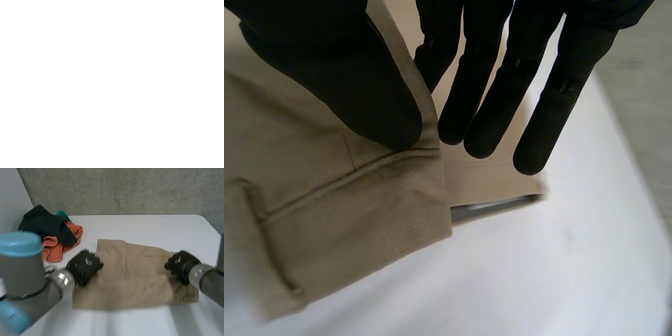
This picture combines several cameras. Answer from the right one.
Prompt: Of the two, the spot at (653, 243) and the spot at (617, 239), which one is farther back?
Response: the spot at (653, 243)

Prompt: Of the two, the spot at (647, 29) and the spot at (256, 325), which one is farther back?
Response: the spot at (647, 29)

Prompt: Of the two, the spot at (664, 174) and the spot at (375, 315), which one is farther back?
Response: the spot at (664, 174)

Prompt: Along the viewing direction, how far away is the spot at (630, 154) (centimeters)?
Response: approximately 61.7 cm

Prompt: Could you work out the distance between the spot at (647, 29) and the spot at (653, 243) (centimeters)?
Response: approximately 42.6 cm

Prompt: I'm wondering how far the spot at (630, 154) is from the spot at (617, 239). [centimeters]
Response: approximately 26.7 cm

